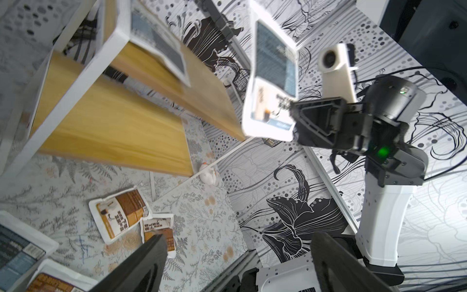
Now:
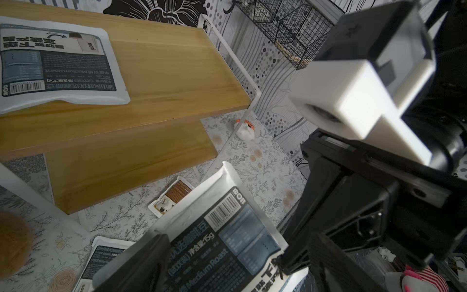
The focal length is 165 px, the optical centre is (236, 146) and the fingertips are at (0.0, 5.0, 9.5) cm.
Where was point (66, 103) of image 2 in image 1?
[160, 61]
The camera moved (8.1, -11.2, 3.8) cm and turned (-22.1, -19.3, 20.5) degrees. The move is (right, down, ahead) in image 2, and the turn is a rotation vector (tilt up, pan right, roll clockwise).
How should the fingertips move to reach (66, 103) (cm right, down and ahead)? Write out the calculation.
Same point in image 1: (160, 61)
Lens distortion: small
Corrected for the turn = (160, 61) rotated by (22.1, 19.3, -20.5) degrees = (169, 9)
Disparity in x = 169 - 66 = 103 px
Pixels from centre = 169 - 236 = -67 px
Depth = (focal length * move right - pixels from centre * move ahead) / disparity = (165 * 8.1 - (-67) * 3.8) / 103 = (1336.5 - (-254.6)) / 103 = 1591.1 / 103 = 15.4 cm
Right of the camera: about -15.9 cm
Down from the camera: about -3.8 cm
Offset = (right, down, depth) - fingertips = (-15.9, -3.8, 15.4) - (0.0, 5.0, 9.5) = (-15.9, -8.8, 5.9) cm
Would the fingertips close on that exact spot? no
